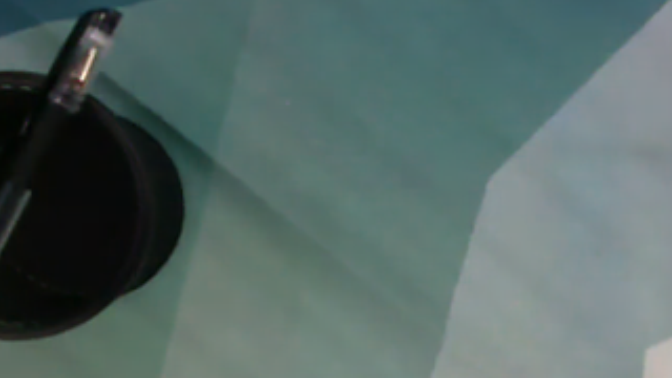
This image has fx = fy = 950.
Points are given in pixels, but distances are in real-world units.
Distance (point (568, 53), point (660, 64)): 4.4cm.
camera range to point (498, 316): 43.0cm.
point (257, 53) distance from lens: 43.0cm.
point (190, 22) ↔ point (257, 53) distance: 3.2cm.
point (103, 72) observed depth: 42.9cm.
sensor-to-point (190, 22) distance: 42.9cm.
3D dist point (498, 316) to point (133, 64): 19.8cm.
